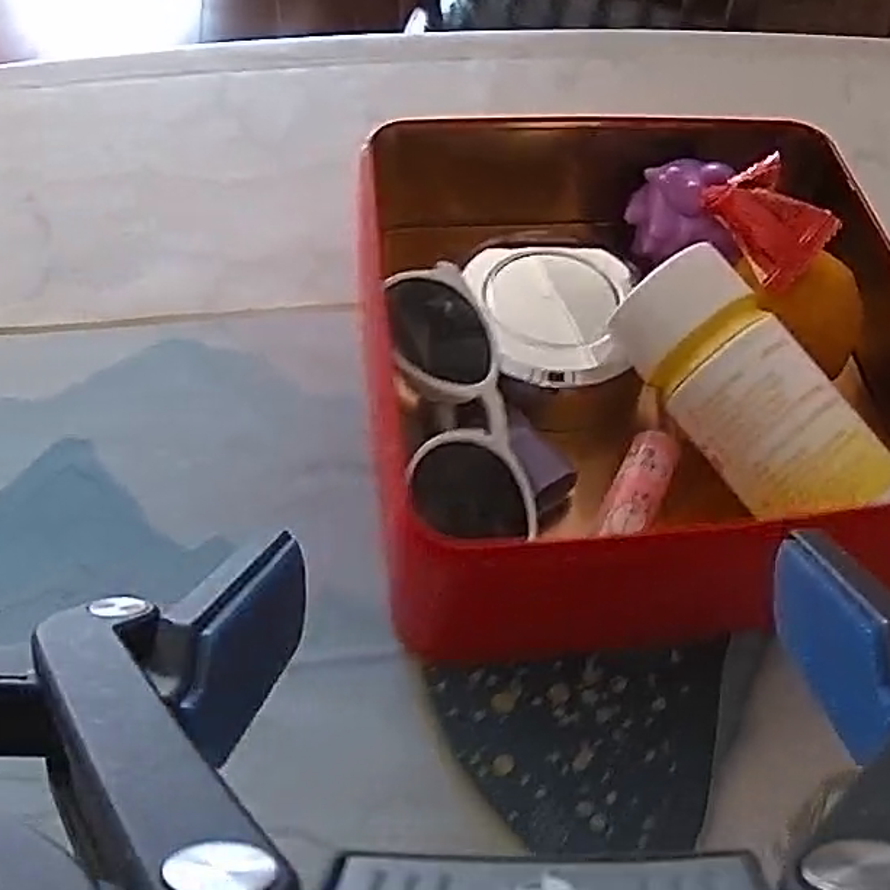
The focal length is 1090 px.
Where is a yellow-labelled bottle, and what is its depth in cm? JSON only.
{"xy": [757, 398], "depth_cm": 31.5}
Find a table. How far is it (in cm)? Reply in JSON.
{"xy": [45, 193], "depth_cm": 42.6}
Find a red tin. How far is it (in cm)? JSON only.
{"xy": [639, 595], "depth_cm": 29.4}
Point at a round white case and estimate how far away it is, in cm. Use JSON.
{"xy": [553, 312], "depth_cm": 37.2}
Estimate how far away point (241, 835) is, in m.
0.062
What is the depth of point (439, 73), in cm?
52.1
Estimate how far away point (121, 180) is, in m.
0.439
